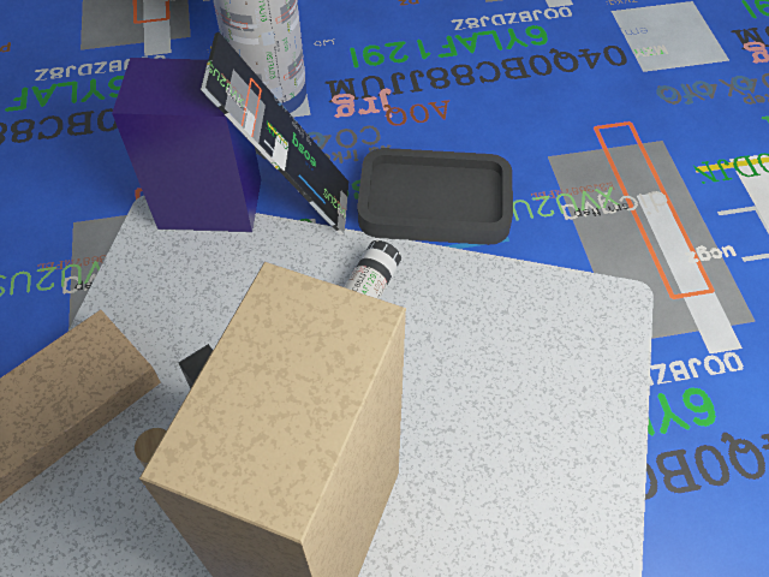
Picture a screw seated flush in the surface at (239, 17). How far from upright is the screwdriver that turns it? 90°.
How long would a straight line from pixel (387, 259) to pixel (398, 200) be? 2.7 inches.
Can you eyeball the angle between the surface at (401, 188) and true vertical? 90°.
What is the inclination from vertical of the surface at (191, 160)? 0°.
